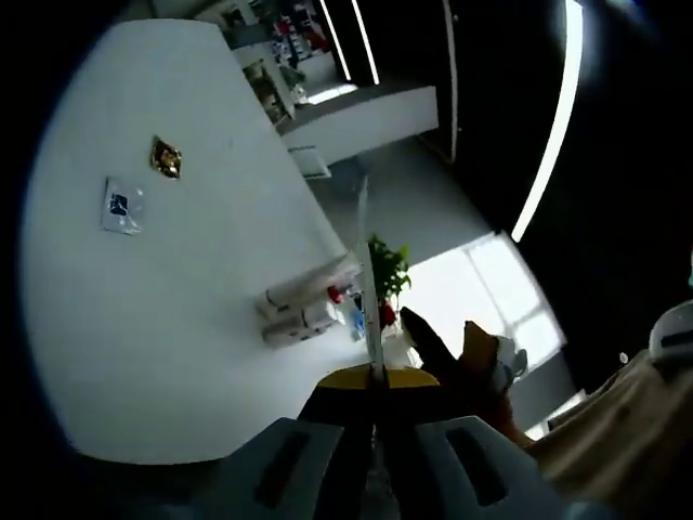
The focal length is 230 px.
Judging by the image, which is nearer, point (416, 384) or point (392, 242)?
point (416, 384)

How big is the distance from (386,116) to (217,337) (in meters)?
2.965

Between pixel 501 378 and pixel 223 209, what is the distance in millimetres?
490

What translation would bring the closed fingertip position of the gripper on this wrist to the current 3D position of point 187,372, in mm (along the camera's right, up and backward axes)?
(-177, -54, -30)

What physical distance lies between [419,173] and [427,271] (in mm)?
1560

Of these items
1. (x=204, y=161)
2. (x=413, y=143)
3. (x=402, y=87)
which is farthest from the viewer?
(x=413, y=143)

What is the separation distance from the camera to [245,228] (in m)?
0.394

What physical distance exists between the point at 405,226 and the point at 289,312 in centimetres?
265.6

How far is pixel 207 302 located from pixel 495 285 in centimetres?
272.8

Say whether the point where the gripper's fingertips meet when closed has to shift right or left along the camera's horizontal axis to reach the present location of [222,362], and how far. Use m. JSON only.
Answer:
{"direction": "left", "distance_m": 0.171}

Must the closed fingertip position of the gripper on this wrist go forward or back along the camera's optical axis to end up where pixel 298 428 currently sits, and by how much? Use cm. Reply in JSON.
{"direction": "back", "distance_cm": 6.9}

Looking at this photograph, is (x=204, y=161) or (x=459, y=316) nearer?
(x=204, y=161)

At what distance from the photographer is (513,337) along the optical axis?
6.871ft

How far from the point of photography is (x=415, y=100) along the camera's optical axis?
2.288 m

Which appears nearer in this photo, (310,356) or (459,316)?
(310,356)

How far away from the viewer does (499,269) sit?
2.451 m

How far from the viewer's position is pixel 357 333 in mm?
966

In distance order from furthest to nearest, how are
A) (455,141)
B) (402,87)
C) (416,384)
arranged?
(455,141)
(402,87)
(416,384)

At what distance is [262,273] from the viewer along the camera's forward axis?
1.325 ft

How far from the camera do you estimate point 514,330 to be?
2118mm

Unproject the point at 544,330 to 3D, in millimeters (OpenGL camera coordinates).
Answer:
(2009, -748, -2008)

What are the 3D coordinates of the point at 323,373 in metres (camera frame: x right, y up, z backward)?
(-0.107, -0.245, -0.478)

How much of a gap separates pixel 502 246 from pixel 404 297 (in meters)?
1.425

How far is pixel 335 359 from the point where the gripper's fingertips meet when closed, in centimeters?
52.0

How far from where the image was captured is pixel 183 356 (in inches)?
6.21

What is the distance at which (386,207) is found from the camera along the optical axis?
3.040m

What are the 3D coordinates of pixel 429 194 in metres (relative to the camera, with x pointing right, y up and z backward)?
(0.828, 0.999, -3.026)
